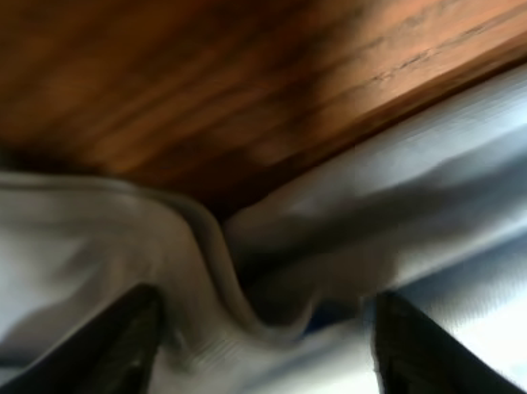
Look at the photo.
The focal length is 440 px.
I need the distance between the fingertips and the cloth at pixel column 510, row 210. (Unit: cm) Digits only.
5.3

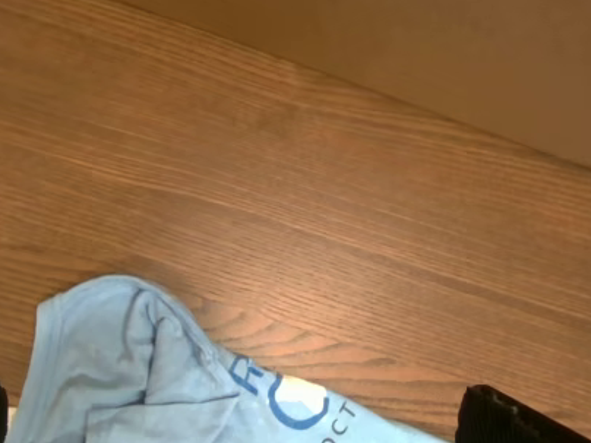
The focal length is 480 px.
I need the distance between the fingertips and the cloth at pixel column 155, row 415. (Unit: cm) Digits only.
33.7

